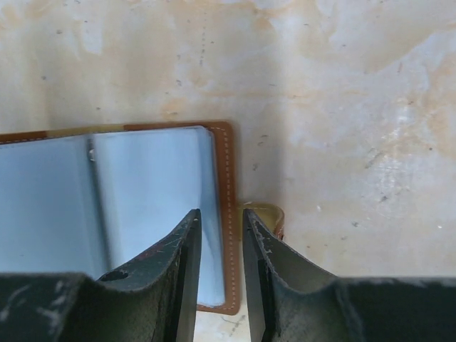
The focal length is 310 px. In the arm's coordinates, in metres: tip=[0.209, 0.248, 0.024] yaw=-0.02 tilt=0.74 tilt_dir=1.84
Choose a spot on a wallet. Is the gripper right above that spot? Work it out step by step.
Wallet: pixel (55, 201)
Going straight down, the gripper lands at: (227, 209)
Gap right in the picture ~ -0.083 m
Gap up in the picture ~ 0.004 m
Picture right, in the arm's axes = (cos(yaw), sin(yaw)) = (cos(-0.02), sin(-0.02)) = (1.000, -0.020)
Picture up, in the arm's axes = (-sin(yaw), cos(yaw)) = (0.020, 1.000)
Move = gap right * picture right + gap up * picture up = -0.083 * (1.000, -0.020) + 0.004 * (0.020, 1.000) = (-0.083, 0.006) m
Goal = tip + move = (0.209, 0.248) + (-0.083, 0.006) = (0.126, 0.254) m
Length of the move = sqrt((-0.083)**2 + 0.006**2) = 0.083 m
Lined up (within 0.02 m)? 0.083 >= 0.02, so no
